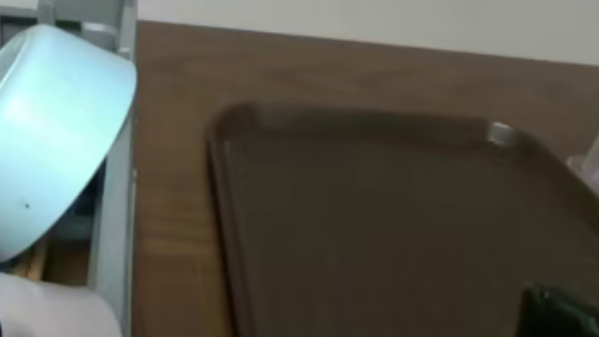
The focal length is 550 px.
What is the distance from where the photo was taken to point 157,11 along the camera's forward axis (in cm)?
57.8

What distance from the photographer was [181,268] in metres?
0.322

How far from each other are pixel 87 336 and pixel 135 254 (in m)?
0.182

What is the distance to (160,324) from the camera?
0.289 metres

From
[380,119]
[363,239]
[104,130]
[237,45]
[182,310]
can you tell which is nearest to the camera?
[104,130]

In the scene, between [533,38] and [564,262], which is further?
[533,38]

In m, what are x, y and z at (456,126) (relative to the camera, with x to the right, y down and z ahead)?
(0.141, -0.039, 0.513)

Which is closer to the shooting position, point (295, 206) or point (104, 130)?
point (104, 130)

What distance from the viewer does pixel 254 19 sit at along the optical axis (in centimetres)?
60.9

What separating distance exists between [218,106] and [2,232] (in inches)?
10.52

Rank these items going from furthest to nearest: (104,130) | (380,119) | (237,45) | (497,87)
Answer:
1. (497,87)
2. (237,45)
3. (380,119)
4. (104,130)

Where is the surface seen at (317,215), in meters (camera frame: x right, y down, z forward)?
(0.011, 0.031, 0.383)

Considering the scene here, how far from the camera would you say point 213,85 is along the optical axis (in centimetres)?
49.8

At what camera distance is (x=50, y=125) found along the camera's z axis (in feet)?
0.711

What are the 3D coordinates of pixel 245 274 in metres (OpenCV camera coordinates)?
(-0.032, 0.061, 0.325)

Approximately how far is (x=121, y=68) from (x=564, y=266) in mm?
321

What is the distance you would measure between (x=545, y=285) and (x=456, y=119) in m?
0.182

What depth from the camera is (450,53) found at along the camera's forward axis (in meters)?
0.681

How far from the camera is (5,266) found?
24.5cm

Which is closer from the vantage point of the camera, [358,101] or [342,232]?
[342,232]

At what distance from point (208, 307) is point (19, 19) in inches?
10.37

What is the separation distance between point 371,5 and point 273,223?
0.361 m

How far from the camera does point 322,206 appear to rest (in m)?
0.390
